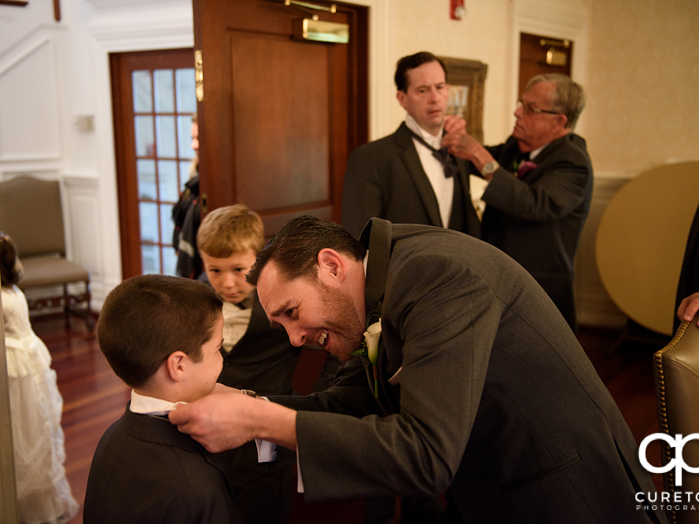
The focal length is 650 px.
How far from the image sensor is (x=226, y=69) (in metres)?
2.98

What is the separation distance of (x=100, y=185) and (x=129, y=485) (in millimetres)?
4777

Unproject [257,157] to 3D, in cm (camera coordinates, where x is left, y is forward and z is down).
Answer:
(46, 322, -52)

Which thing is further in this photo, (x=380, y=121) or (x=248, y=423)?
(x=380, y=121)

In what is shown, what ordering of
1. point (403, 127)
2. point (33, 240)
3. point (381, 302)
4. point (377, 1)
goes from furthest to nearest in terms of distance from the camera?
1. point (33, 240)
2. point (377, 1)
3. point (403, 127)
4. point (381, 302)

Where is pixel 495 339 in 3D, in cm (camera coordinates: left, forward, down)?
(-28, 126, 15)

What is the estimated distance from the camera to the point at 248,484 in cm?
192

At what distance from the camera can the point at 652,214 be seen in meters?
4.61

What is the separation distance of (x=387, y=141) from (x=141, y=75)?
3.24 metres

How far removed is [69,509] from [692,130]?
4.89m

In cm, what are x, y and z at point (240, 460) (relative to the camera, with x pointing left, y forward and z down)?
(32, 191, 59)

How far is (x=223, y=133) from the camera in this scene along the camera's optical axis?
302 centimetres

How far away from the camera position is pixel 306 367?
3.45 m

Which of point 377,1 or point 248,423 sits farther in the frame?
point 377,1

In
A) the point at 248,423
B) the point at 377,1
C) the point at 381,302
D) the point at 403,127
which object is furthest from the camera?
the point at 377,1

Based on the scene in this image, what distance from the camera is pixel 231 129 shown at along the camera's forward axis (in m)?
3.07

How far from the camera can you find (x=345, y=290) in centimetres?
138

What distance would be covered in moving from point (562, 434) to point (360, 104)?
280cm

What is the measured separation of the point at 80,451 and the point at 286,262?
246 cm

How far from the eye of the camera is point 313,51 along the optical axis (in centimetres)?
347

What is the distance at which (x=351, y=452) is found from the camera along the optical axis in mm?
1112

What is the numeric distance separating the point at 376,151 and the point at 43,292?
12.9ft

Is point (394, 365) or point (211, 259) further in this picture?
point (211, 259)
